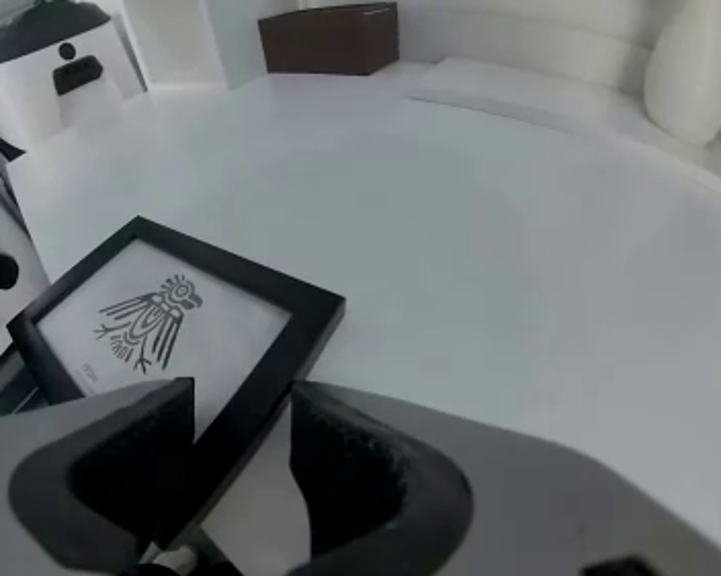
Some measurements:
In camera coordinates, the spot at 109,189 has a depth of 22 cm.
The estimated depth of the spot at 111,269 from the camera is 13 cm.
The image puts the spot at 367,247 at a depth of 19 cm.
